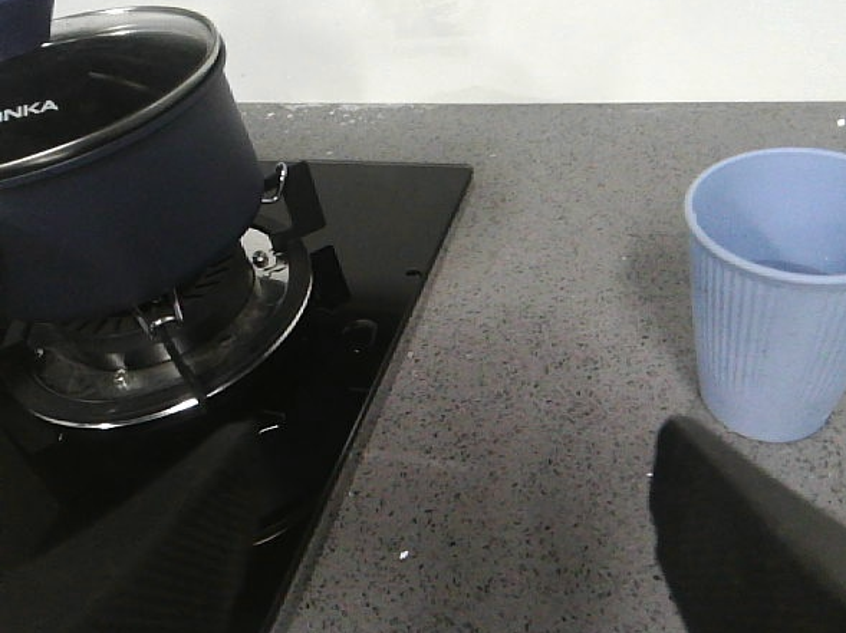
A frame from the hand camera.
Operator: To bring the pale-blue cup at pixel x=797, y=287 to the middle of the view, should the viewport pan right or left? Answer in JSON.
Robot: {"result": "right"}
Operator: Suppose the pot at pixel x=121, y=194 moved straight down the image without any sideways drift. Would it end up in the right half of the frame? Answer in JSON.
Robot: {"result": "no"}
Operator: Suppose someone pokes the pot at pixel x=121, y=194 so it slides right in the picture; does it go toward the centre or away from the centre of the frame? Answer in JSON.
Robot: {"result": "toward the centre"}
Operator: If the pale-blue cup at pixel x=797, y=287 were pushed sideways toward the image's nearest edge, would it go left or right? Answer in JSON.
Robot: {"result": "right"}
